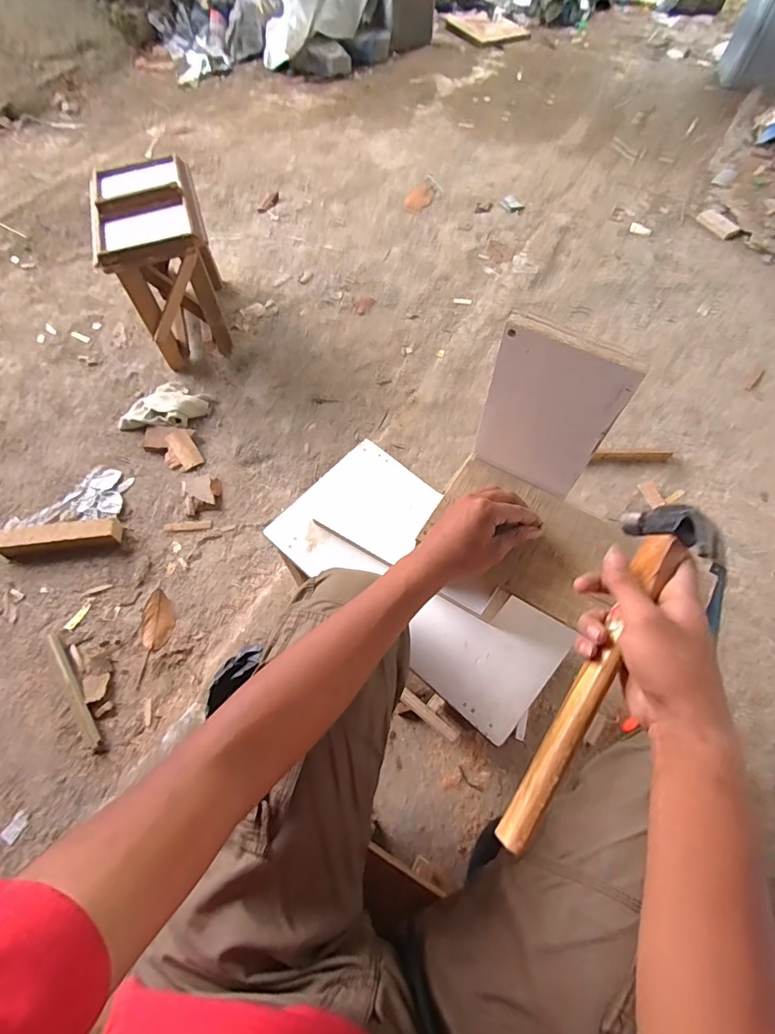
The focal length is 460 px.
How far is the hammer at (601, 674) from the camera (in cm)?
34.3
